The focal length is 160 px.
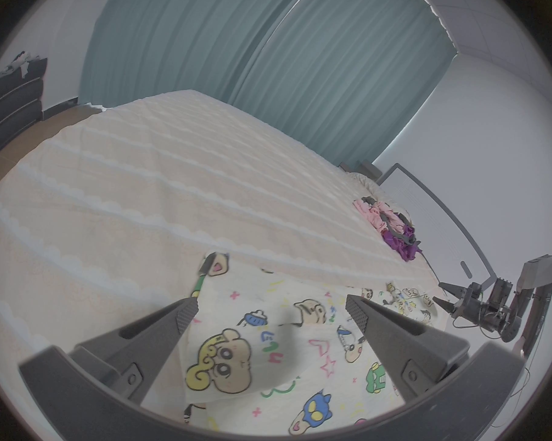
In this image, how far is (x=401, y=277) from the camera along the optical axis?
0.45 m

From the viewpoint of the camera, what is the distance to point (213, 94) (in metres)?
1.04

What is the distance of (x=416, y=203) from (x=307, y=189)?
1.45 metres

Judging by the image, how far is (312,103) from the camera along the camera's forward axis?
3.992ft

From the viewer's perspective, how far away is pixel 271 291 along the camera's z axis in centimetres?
14.5

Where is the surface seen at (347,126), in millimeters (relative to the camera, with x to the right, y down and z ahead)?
(743, -974, 1415)

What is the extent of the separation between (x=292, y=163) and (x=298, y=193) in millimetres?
218

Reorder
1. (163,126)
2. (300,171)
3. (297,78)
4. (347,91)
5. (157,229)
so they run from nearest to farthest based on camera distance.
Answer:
(157,229)
(163,126)
(300,171)
(297,78)
(347,91)

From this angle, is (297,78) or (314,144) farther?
(314,144)

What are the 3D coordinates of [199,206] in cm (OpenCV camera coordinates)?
(-10.2, -1.8, 19.7)

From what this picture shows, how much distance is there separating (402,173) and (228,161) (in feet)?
6.03

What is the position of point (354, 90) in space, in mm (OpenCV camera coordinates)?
(744, -1221, 1137)

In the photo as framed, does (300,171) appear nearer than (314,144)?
Yes

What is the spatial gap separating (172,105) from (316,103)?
126.6 cm

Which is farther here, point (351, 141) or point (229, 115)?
point (351, 141)

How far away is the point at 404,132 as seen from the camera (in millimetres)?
1414

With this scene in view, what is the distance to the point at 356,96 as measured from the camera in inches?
46.53

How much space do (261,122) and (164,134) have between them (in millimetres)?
848

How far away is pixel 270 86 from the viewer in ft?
3.50

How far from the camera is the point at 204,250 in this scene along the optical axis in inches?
6.29

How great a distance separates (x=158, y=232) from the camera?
14.1 cm

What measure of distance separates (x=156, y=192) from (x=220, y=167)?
146mm

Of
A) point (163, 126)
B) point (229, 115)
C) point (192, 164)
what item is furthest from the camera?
point (229, 115)
